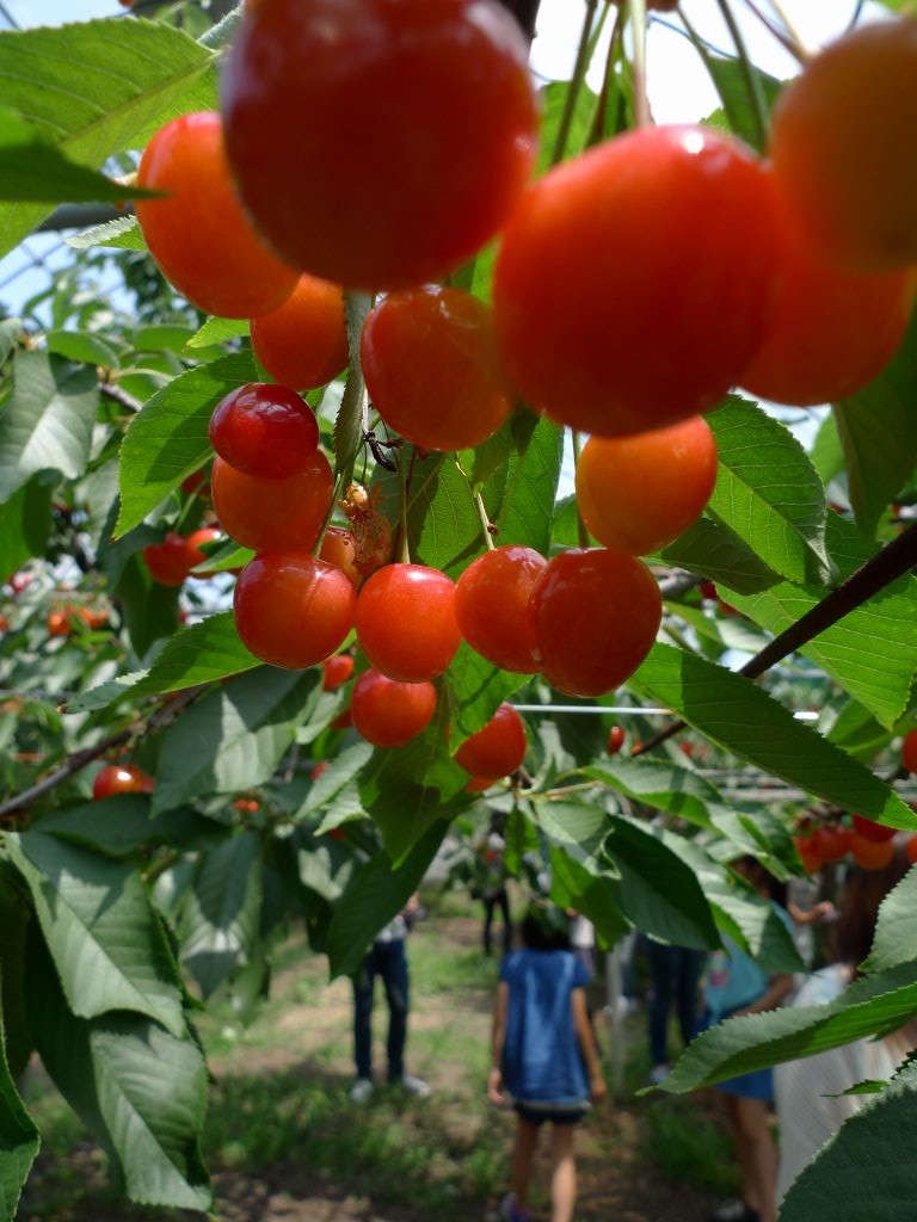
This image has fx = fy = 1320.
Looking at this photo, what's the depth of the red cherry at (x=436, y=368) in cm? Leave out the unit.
17.1
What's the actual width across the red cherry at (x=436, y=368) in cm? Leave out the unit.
2.2
